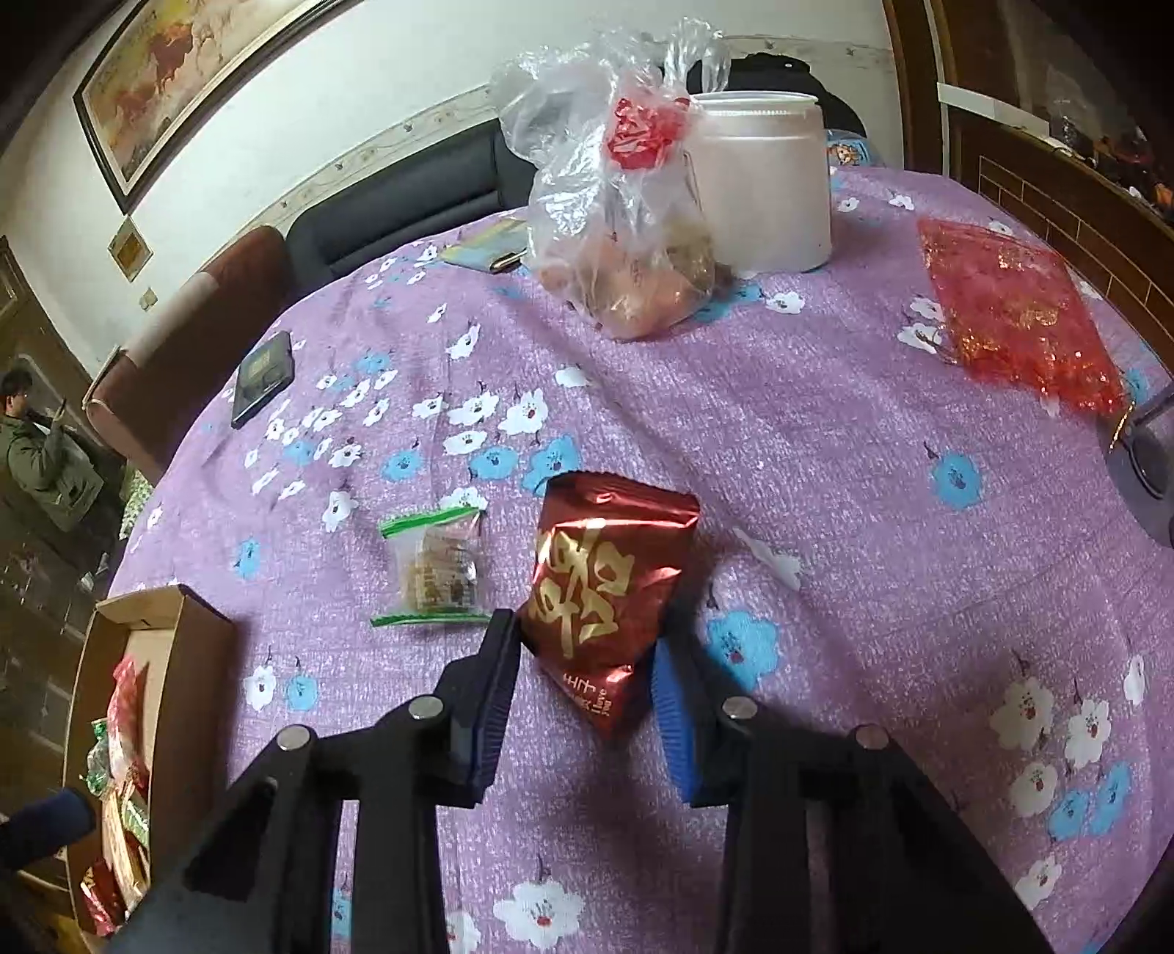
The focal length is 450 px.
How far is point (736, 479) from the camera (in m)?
0.15
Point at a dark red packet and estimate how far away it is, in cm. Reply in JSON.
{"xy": [613, 541], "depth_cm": 10.3}
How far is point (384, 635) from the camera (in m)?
0.15
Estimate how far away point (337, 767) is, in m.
0.06
